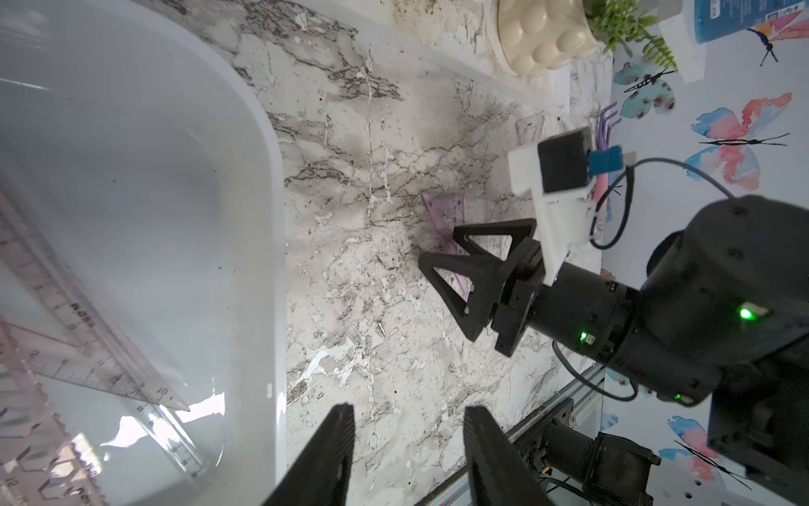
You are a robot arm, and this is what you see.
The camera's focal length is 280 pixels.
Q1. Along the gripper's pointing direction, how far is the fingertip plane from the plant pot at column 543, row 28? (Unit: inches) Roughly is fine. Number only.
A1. 11

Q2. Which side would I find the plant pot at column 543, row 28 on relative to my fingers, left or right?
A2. right

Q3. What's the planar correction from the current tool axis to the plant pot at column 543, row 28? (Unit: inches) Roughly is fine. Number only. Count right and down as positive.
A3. [5, -6]

